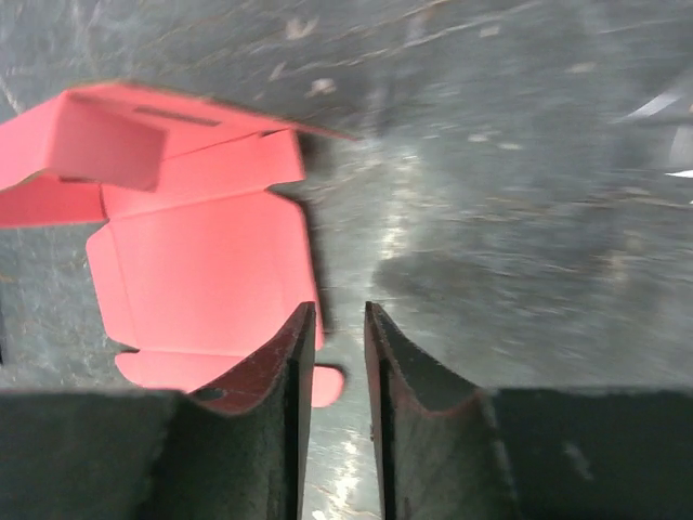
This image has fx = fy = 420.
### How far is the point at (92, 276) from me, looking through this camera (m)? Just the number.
0.267

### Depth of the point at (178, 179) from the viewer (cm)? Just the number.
21.3

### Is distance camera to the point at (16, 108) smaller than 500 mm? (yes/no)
Yes

